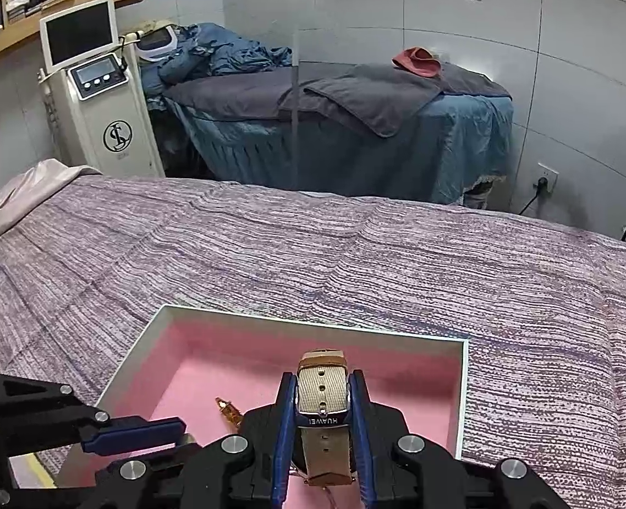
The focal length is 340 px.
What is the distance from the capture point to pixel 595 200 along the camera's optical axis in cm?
85.6

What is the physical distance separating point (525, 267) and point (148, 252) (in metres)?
0.381

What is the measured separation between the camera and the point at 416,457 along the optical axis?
67 mm

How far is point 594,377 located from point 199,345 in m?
0.281

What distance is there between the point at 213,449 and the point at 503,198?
136.6 centimetres

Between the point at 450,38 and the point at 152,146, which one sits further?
the point at 152,146

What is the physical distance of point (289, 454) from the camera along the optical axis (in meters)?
0.077

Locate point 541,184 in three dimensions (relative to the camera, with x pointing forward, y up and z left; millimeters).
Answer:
(1018, 283, -830)

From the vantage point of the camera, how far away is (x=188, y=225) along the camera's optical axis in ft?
1.241

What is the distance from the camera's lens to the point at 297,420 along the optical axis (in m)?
0.098

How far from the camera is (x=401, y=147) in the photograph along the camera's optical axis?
28.43 inches

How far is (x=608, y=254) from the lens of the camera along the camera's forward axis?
0.246 m

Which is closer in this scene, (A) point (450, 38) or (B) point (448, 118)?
(B) point (448, 118)

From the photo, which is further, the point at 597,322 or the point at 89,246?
the point at 89,246

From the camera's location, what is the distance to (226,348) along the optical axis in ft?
0.729

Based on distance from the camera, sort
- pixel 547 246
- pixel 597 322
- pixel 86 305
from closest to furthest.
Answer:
pixel 597 322 → pixel 547 246 → pixel 86 305

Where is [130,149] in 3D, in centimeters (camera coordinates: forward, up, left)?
(126.0, 47.0, 78.3)

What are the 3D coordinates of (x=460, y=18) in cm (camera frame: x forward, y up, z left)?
(95.5, 91.5, -53.5)

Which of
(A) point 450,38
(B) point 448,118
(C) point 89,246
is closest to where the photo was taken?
(C) point 89,246

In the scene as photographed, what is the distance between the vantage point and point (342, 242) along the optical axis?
12.50 inches

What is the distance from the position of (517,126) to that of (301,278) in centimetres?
115.4

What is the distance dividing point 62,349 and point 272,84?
3.567 ft

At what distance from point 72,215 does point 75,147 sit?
955mm
